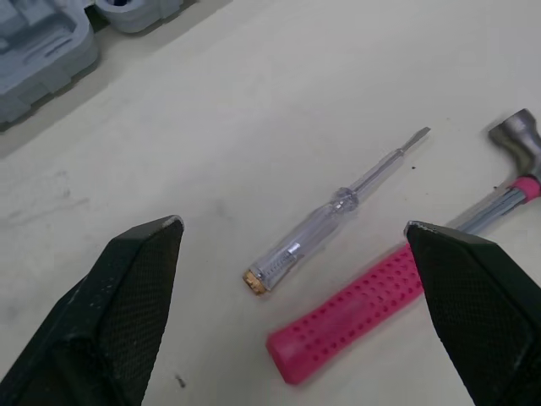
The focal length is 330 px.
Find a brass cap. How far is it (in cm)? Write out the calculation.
Pixel: (254, 283)
Endpoints: (244, 272), (263, 294)
Size in the image = sqrt((263 - 244)^2 + (294 - 272)^2) = 29 px
True size ≈ 1.3 cm
Depth = focal length * true size / size in the image = 330 * 1.3 / 29 = 14.8 cm
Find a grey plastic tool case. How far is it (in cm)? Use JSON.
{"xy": [47, 46], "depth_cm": 17.3}
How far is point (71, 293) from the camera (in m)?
0.062
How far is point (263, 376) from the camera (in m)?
0.142
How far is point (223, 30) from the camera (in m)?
0.194
